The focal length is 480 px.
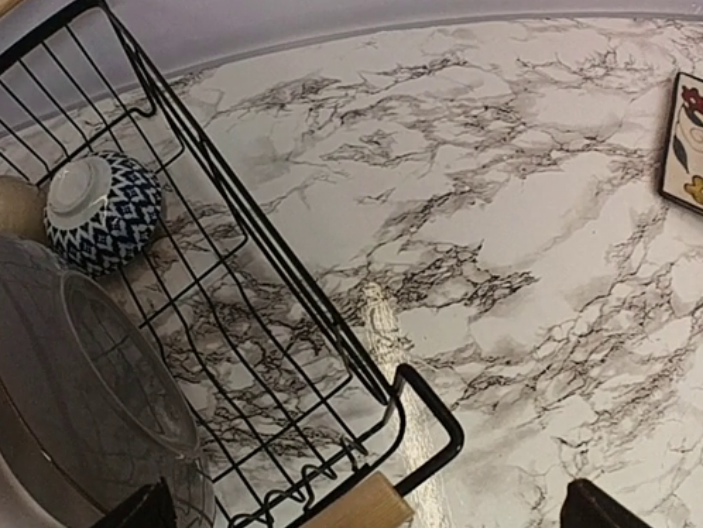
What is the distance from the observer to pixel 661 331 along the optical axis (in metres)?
0.360

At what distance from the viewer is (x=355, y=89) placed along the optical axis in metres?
0.465

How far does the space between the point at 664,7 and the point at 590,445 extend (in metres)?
0.636

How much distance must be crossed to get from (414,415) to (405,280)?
10.9 cm

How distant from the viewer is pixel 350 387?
0.352 meters

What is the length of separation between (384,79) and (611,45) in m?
0.308

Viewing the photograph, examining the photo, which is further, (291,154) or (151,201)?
(291,154)

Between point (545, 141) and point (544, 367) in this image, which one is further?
point (545, 141)

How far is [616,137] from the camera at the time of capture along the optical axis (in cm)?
44.1

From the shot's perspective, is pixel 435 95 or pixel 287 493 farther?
pixel 435 95

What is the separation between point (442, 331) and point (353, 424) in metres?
0.100

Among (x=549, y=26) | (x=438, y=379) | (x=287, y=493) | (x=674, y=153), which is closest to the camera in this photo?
(x=287, y=493)

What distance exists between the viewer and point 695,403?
0.333 metres

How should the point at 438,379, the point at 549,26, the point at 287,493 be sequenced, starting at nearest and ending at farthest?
the point at 287,493
the point at 438,379
the point at 549,26

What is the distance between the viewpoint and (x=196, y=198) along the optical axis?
0.419m

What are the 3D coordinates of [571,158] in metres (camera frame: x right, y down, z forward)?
(0.216, -0.104, 0.429)

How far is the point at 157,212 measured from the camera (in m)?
0.377

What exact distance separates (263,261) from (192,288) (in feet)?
0.211

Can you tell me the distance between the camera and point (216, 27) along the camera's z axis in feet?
1.513

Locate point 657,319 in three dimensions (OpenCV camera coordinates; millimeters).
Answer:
(273, 49, 364)

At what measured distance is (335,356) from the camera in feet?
1.187

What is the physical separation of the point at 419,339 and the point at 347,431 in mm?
90

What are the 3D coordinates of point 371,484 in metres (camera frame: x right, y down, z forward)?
(0.006, 0.066, 0.131)
